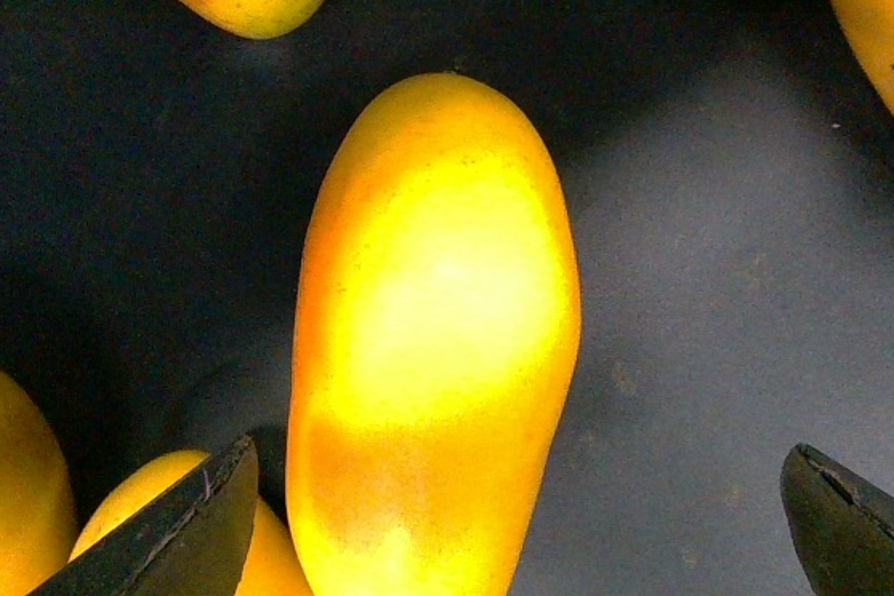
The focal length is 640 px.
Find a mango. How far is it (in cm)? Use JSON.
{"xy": [436, 362], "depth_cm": 11.2}
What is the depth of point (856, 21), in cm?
12.5
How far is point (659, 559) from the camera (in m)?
0.161
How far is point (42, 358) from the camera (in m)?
0.176
